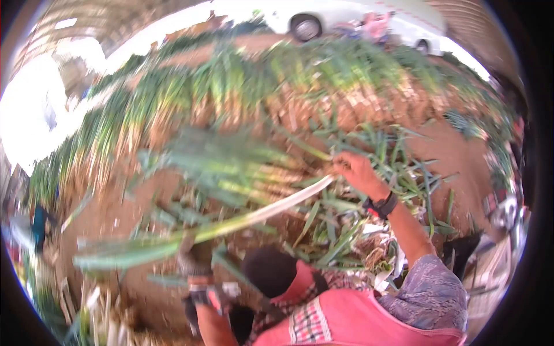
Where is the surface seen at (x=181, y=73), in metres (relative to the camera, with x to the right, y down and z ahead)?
(-0.786, -0.867, 1.349)

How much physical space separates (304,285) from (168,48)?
5.24 metres

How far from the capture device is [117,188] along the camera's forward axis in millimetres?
1039

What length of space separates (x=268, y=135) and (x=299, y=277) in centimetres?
89.6

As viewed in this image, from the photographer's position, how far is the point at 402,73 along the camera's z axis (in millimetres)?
1179

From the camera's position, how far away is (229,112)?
1.12 metres

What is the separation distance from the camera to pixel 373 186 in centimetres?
32.7

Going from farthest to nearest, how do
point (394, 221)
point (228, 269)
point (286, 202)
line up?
point (228, 269), point (286, 202), point (394, 221)

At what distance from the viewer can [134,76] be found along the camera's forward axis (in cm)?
309.1

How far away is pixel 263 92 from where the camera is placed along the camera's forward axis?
1264mm

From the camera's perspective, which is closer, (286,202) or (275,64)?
(286,202)

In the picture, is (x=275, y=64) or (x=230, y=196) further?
(x=275, y=64)

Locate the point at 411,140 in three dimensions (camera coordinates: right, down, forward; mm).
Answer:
(1052, -184, 945)

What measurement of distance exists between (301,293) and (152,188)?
1.08m

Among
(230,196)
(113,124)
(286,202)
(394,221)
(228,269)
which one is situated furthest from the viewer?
(113,124)

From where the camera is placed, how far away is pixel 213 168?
927mm

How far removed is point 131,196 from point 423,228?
4.889 feet

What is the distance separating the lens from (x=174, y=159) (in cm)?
107.1

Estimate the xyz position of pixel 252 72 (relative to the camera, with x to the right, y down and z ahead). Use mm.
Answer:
(-111, -782, 1333)

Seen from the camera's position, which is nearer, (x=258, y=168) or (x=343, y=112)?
(x=258, y=168)

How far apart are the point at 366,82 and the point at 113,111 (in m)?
2.30

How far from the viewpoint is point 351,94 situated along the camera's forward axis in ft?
3.93

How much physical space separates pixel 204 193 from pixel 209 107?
63.0 cm
